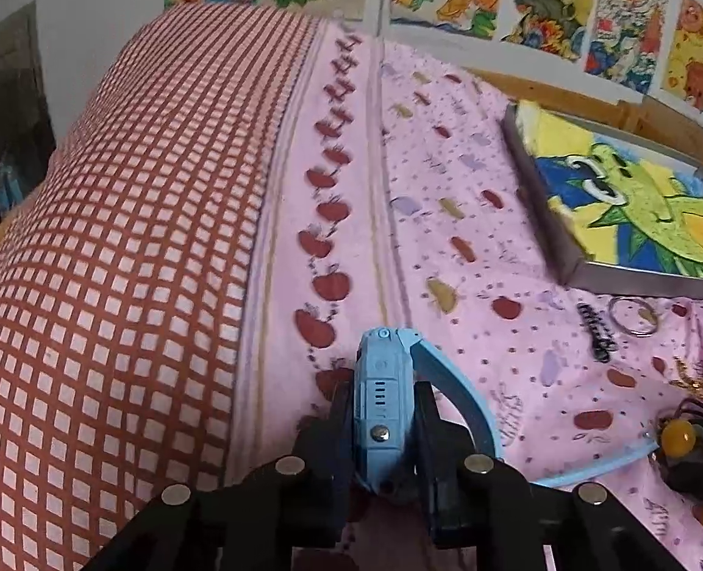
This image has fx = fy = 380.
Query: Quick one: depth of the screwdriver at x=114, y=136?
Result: I don't see any screwdriver in this image.
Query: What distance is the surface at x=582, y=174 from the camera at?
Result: 347mm
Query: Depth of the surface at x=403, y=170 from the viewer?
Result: 252mm
